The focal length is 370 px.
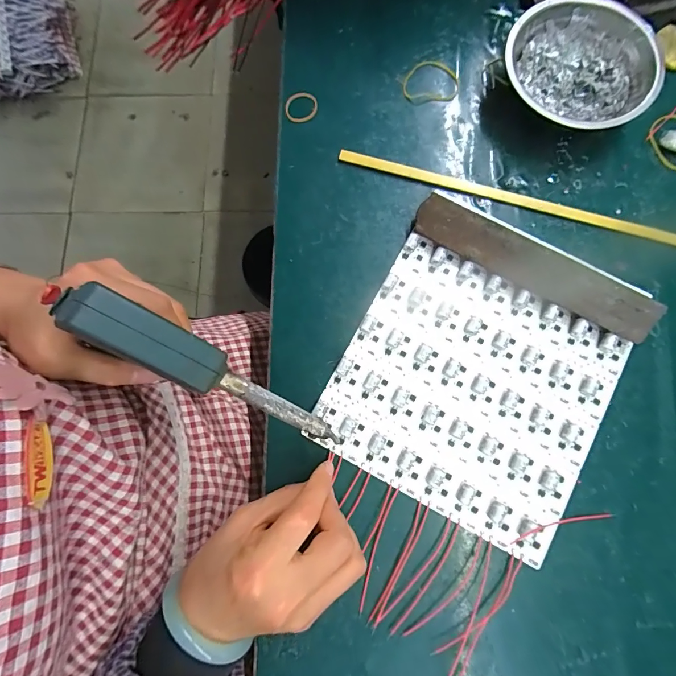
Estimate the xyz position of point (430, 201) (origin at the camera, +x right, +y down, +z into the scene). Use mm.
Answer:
(75, -111, 291)

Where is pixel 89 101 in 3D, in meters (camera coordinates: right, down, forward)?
(-0.807, -0.773, 1.198)

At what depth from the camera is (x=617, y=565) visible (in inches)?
10.85

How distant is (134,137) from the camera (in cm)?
113.4

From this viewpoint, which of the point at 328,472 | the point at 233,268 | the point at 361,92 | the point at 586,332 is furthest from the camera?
the point at 233,268

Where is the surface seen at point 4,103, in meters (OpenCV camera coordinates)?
(-1.116, -0.789, 1.247)

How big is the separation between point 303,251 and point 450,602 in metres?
0.294

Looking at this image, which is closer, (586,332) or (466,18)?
(586,332)

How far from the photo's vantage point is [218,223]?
42.48 inches

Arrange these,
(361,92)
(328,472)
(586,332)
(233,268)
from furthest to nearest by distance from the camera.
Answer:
(233,268) > (361,92) > (586,332) > (328,472)

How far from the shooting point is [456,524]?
0.922ft

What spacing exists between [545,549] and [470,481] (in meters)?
0.073

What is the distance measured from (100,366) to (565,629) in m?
0.372

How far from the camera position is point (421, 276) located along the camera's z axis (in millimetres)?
311

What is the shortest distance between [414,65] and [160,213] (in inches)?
38.51

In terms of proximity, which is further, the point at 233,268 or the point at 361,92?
the point at 233,268

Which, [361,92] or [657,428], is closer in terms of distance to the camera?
[657,428]

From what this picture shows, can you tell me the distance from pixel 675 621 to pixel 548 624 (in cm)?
9.2

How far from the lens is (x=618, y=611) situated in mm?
272

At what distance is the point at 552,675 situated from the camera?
0.868 feet

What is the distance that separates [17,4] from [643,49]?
5.287 ft

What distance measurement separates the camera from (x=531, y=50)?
0.323 m

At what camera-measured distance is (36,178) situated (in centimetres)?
114.9
